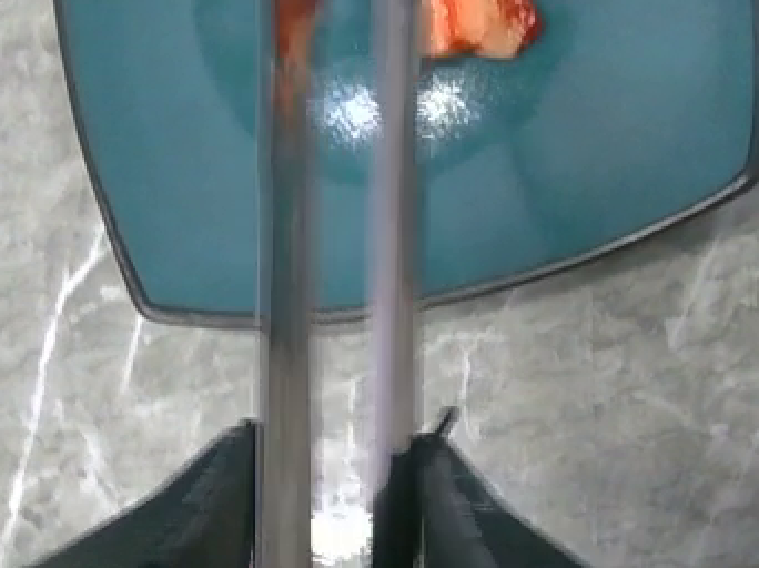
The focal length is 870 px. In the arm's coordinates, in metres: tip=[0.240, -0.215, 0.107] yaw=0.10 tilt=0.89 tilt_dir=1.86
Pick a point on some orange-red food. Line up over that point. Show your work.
Orange-red food: at (478, 3)
Going straight down, the gripper lands at: (434, 405)
Gap right in the image ≈ 0.013 m
Gap up in the image ≈ 0.104 m
Image right, in the arm's axes = (cos(yaw), sin(yaw)) = (cos(0.10), sin(0.10)) = (0.995, 0.100)
Image up, in the arm's axes = (-sin(yaw), cos(yaw)) = (-0.100, 0.995)
Move = gap right × image right + gap up × image up = 0.013 × (0.995, 0.100) + 0.104 × (-0.100, 0.995) = (0.003, 0.105) m
Target = tip + move = (0.240, -0.215) + (0.003, 0.105) = (0.243, -0.110) m
Distance to move = √(0.003² + 0.105²) = 0.105 m
Lined up before moving (within 0.02 m)? 0.105 ≥ 0.02, so no
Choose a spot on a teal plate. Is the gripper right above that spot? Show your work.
Teal plate: at (567, 151)
Going straight down, the gripper lands at: (434, 405)
Gap right in the image ≈ 0.036 m
Gap up in the image ≈ 0.066 m
Image right, in the arm's axes = (cos(yaw), sin(yaw)) = (cos(0.10), sin(0.10)) = (0.995, 0.100)
Image up, in the arm's axes = (-sin(yaw), cos(yaw)) = (-0.100, 0.995)
Move = gap right × image right + gap up × image up = 0.036 × (0.995, 0.100) + 0.066 × (-0.100, 0.995) = (0.029, 0.069) m
Target = tip + move = (0.240, -0.215) + (0.029, 0.069) = (0.269, -0.146) m
Distance to move = √(0.029² + 0.069²) = 0.075 m
Lined up (within 0.02 m)? 0.075 ≥ 0.02, so no
